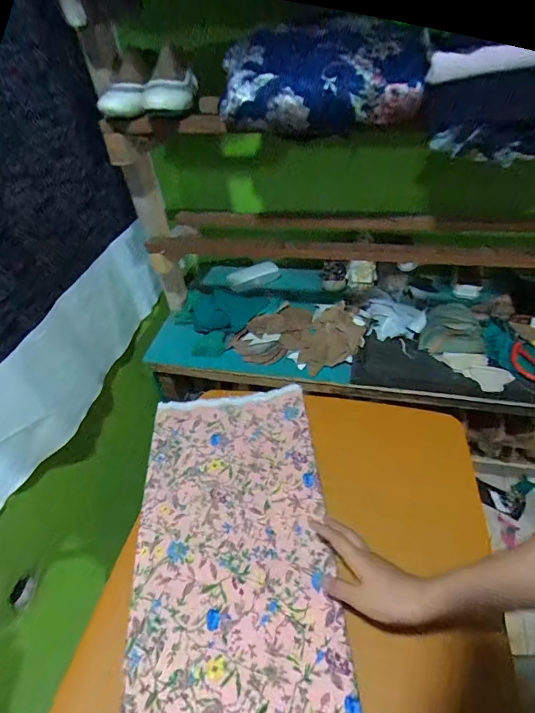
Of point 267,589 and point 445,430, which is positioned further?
point 445,430

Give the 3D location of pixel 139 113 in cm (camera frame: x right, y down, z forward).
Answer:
(-22.5, -42.4, 71.1)

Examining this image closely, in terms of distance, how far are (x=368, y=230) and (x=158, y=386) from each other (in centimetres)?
67.5

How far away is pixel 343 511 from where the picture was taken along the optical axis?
2.806ft

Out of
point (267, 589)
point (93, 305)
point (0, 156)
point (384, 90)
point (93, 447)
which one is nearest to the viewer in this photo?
point (267, 589)

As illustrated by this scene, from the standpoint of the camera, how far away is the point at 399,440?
2.490 ft

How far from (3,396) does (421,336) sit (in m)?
0.83

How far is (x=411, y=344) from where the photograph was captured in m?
0.92

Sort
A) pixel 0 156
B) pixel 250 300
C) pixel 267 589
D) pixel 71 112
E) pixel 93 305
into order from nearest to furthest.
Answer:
pixel 267 589
pixel 0 156
pixel 71 112
pixel 93 305
pixel 250 300

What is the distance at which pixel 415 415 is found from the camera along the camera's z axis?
71.8 centimetres

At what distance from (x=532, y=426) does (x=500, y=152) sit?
65.7 centimetres

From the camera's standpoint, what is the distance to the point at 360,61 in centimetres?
60.1

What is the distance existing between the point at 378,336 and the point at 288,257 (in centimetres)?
35.1

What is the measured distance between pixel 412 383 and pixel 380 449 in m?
0.17

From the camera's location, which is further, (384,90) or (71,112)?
(71,112)

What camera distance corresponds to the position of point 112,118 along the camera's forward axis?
0.74m

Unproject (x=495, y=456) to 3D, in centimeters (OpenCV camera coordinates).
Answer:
(63.5, 27.9, 113.6)

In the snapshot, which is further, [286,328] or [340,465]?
[286,328]

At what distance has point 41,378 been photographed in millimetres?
742

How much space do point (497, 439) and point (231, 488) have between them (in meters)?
0.73

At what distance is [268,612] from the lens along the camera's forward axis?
490mm

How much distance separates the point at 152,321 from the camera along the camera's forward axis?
1.21 meters

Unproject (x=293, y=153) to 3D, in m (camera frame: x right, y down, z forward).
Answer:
(0.058, -0.454, 0.910)
